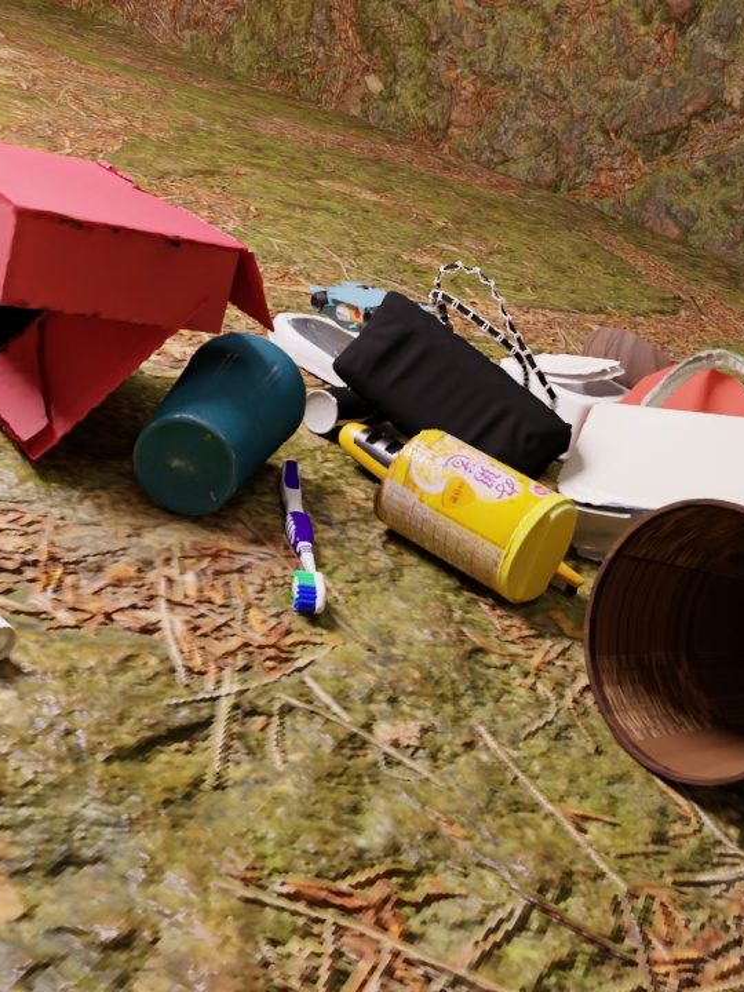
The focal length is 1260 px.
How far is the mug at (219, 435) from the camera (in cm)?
72.4
